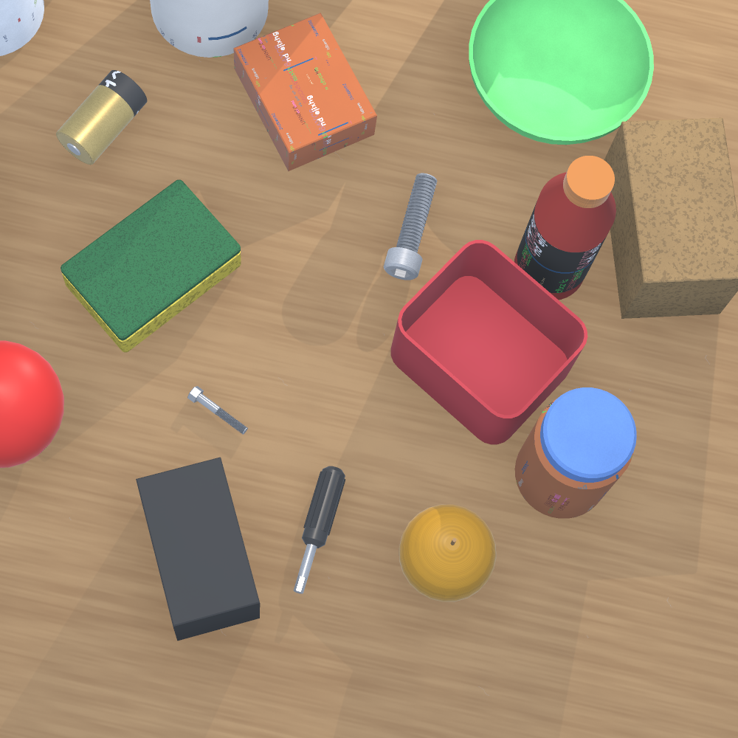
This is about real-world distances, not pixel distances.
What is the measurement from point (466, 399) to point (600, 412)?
0.099 m

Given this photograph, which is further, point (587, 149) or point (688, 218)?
point (587, 149)

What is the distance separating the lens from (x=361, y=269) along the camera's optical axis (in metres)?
1.136

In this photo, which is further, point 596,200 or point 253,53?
point 253,53

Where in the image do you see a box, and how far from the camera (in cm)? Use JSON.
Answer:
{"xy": [198, 548], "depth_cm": 100.8}

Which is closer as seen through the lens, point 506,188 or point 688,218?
point 688,218

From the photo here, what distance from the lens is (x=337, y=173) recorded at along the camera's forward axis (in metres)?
1.158

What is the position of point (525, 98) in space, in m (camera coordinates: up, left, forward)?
(0.197, -0.114, 1.182)

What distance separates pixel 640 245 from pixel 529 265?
0.076 m

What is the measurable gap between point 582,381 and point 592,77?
0.767 feet

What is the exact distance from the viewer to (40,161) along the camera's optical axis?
45.11 inches

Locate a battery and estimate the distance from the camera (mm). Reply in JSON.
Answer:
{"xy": [102, 116], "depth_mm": 1125}

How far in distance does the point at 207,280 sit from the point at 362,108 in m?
0.166

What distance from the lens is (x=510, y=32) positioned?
1.190 m

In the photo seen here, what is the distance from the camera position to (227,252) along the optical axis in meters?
1.099

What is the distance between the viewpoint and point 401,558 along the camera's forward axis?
103.8 cm

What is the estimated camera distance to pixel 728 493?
1.103 metres

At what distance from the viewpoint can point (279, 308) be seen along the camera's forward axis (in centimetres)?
112.3

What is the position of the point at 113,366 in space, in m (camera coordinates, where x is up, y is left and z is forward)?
(0.002, 0.174, 1.102)
